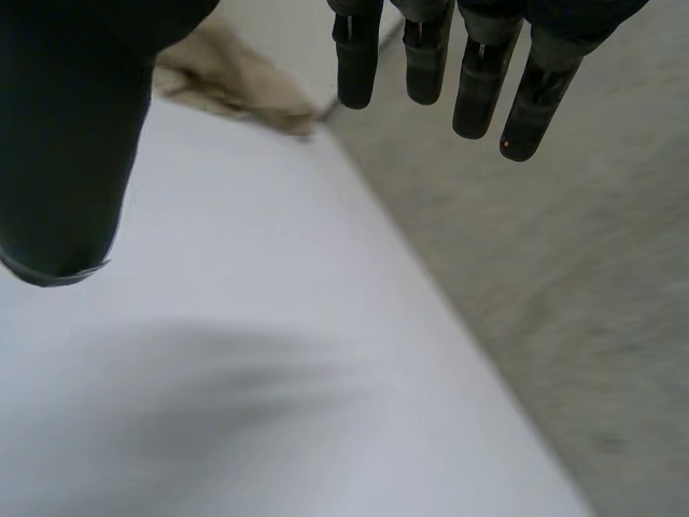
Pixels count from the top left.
<question>distance camera pixel (272, 124)
a) 39.0 cm b) 182.5 cm c) 65.2 cm d) 109.1 cm</question>
<answer>c</answer>
<question>Distance of pixel (659, 141) from the lens?
a) 54.7 cm b) 107.2 cm c) 28.0 cm</question>
<answer>a</answer>
<question>Say whether pixel (613, 276) is located less than 20 cm from the camera that shot this.
a) Yes b) No</question>
<answer>b</answer>
<question>Pixel (350, 278) or pixel (349, 140), farther from camera?
a) pixel (349, 140) b) pixel (350, 278)</question>
<answer>a</answer>
<question>Distance of pixel (350, 278) relative to pixel (676, 391)?
a) 18.9 cm b) 88.6 cm c) 41.0 cm d) 191.9 cm</question>
<answer>c</answer>
<question>Work out how far pixel (251, 68) is from the camera's viewpoint.
a) 107.7 cm b) 57.7 cm</question>
<answer>b</answer>
